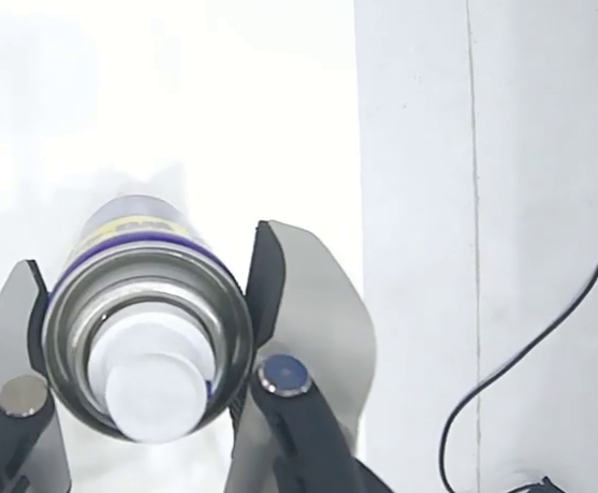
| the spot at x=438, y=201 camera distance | 92.0cm |
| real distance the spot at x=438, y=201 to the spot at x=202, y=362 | 87.2cm |
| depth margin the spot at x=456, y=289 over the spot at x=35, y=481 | 87.1cm |
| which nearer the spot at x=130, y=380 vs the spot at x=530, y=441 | The spot at x=130, y=380 |
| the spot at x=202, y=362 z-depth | 8.4cm |
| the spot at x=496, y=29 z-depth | 93.1cm |
